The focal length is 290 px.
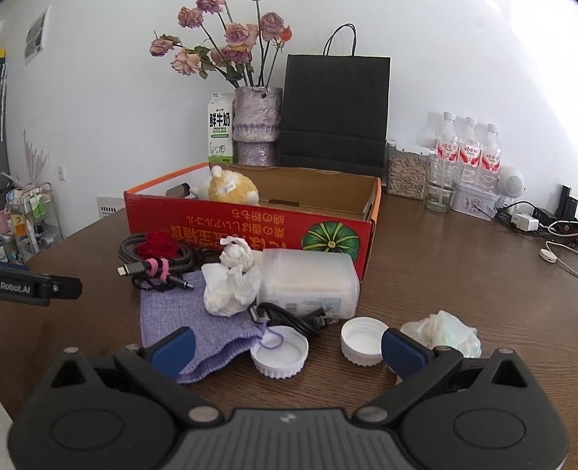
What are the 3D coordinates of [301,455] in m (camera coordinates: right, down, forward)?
(0.002, 0.039, 0.041)

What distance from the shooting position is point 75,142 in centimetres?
112.5

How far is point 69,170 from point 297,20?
136.4 cm

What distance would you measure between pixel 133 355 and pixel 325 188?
0.456 meters

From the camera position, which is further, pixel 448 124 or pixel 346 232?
pixel 448 124

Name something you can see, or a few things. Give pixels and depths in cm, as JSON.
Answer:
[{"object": "plush toy", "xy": [229, 186], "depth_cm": 30.7}]

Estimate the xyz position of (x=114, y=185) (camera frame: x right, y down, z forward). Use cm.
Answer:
(-78.8, -24.0, 112.0)

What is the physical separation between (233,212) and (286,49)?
64.0 centimetres

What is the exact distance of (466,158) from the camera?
23.70 inches

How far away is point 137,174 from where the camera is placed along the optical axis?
1047mm

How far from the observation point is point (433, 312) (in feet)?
0.836

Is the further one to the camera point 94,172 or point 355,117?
point 94,172

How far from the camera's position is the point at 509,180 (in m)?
0.561

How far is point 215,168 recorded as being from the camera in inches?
12.46

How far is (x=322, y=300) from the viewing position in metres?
0.227

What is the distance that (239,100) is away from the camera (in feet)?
2.249

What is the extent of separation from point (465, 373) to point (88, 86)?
1.545 metres
